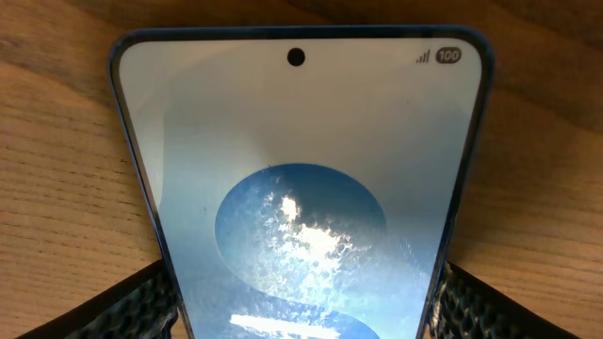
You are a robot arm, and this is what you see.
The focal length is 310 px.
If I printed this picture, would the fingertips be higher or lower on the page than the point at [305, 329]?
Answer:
Higher
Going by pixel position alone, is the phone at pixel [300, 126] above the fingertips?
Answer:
Yes
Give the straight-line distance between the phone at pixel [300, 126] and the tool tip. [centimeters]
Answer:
Approximately 5.2 centimeters
